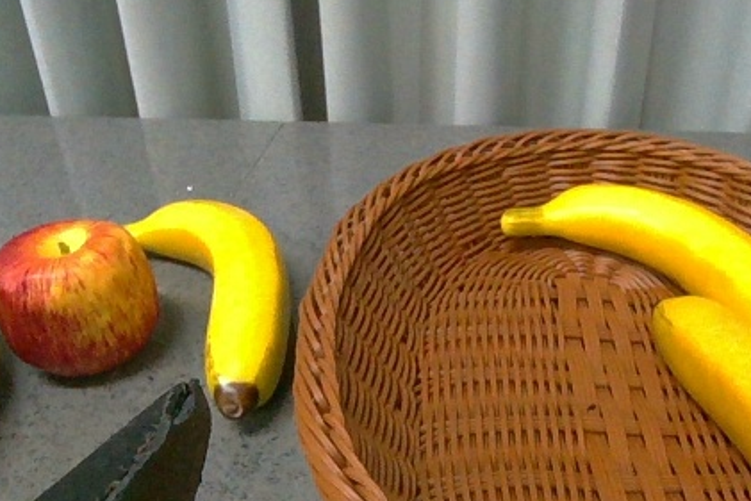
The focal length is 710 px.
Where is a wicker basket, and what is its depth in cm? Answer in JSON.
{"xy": [509, 451], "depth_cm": 28.4}
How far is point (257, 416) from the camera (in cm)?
31.7
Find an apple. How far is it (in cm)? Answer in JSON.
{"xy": [72, 291], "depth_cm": 31.2}
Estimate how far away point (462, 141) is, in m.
0.598
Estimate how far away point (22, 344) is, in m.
0.318
